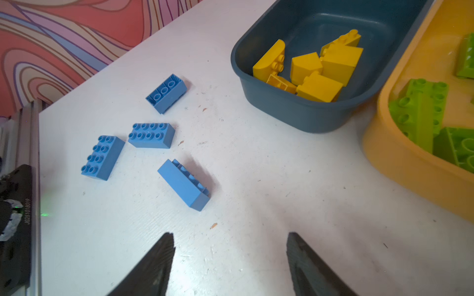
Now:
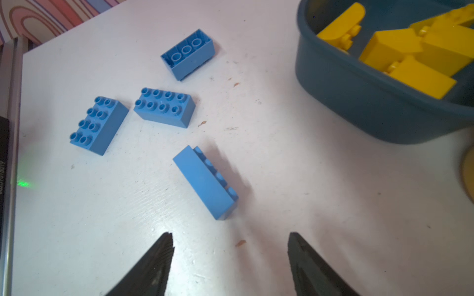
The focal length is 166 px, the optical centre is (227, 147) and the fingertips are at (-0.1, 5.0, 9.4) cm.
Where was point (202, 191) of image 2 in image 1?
[180, 191]
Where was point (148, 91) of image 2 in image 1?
[138, 126]
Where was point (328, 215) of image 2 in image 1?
[275, 193]
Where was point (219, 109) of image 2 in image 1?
[193, 130]
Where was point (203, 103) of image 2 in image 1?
[181, 128]
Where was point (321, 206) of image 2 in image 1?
[269, 187]
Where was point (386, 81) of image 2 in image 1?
[293, 98]
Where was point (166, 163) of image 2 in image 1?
[155, 177]
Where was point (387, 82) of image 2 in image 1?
[293, 98]
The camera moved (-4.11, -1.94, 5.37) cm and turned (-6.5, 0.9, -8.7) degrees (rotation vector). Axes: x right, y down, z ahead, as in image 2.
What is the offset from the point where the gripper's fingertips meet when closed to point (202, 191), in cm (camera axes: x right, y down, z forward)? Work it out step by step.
Match in image 1: (180, 191)
Lens distortion: small
Corrected for the turn = (180, 191) rotated by (6.5, -0.9, 8.7) degrees = (174, 164)
Disparity in x = 174 - 202 = -28 px
Pixels from centre = 174 - 227 = -53 px
Depth = (focal length * move right - pixels from centre * move ahead) / disparity = (166 * (-4.11) - (-53) * 5.37) / (-28) = (-682.26 - (-284.61)) / (-28) = -397.65 / (-28) = 14.2 cm
Right of the camera ≈ -2.1 cm
Down from the camera ≈ 3.6 cm
Offset = (right, down, depth) - fingertips = (-2.1, 3.6, 14.2) - (-0.1, 5.0, 9.4) = (-2.0, -1.4, 4.8) cm
Between the fingers? no
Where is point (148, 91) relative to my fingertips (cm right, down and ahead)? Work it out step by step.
Match in image 1: (138, 126)
Lens distortion: small
Corrected for the turn = (138, 126) rotated by (6.5, -0.9, 8.7) degrees = (138, 92)
Disparity in x = 138 - 148 = -10 px
Pixels from centre = 138 - 227 = -89 px
Depth = (focal length * move right - pixels from centre * move ahead) / disparity = (166 * (-4.11) - (-89) * 5.37) / (-10) = (-682.26 - (-477.93)) / (-10) = -204.33 / (-10) = 20.4 cm
Right of the camera ≈ -9.7 cm
Down from the camera ≈ -6.4 cm
Offset = (right, down, depth) - fingertips = (-9.7, -6.4, 20.4) - (-0.1, 5.0, 9.4) = (-9.6, -11.4, 11.0) cm
Between the fingers? no
